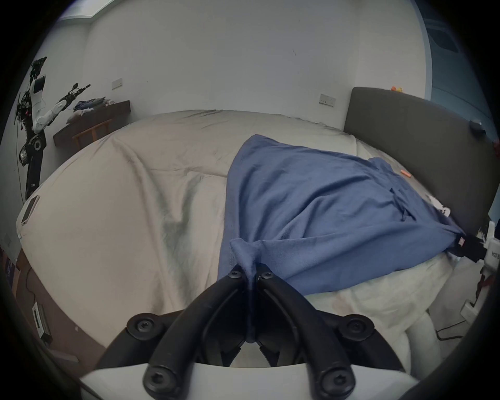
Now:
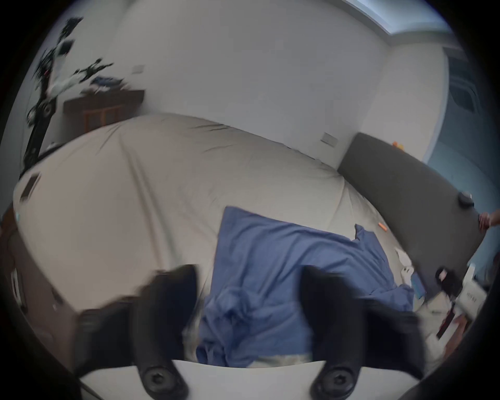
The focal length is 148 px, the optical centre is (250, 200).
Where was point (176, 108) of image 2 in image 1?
[165, 107]
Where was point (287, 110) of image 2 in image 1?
[277, 79]
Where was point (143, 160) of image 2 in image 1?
[138, 147]
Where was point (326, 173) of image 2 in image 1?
[333, 132]
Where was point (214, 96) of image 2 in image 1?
[200, 84]
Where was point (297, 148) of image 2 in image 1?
[297, 116]
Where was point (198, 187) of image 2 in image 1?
[199, 152]
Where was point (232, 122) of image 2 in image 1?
[225, 104]
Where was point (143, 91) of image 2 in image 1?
[128, 102]
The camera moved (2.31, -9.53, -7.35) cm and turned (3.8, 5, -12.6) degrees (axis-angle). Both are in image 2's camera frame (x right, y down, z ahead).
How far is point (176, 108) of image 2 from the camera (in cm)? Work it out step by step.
In image 1: (165, 107)
Lens distortion: too large to triangulate
Depth ~ 116.0 cm
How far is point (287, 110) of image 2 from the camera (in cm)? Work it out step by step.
In image 1: (277, 79)
Lens distortion: too large to triangulate
Depth ~ 116.8 cm
